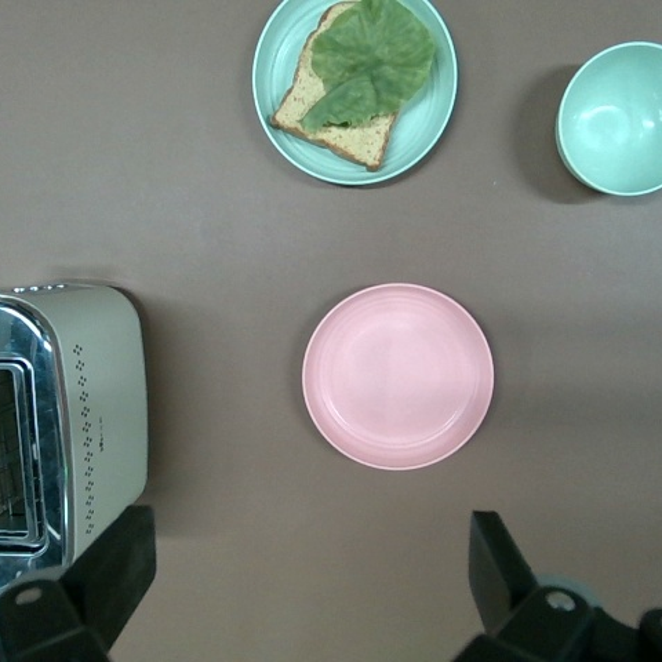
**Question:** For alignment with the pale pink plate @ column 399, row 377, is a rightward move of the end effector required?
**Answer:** yes

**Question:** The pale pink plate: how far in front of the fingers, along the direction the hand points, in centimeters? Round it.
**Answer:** 41 centimetres

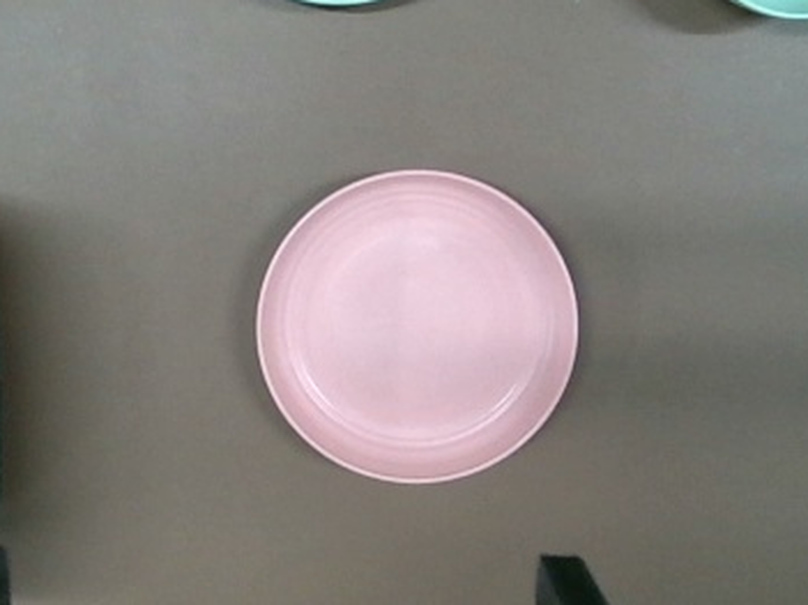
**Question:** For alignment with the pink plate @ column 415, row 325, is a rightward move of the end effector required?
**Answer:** yes

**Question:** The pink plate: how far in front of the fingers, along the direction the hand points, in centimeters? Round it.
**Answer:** 41 centimetres

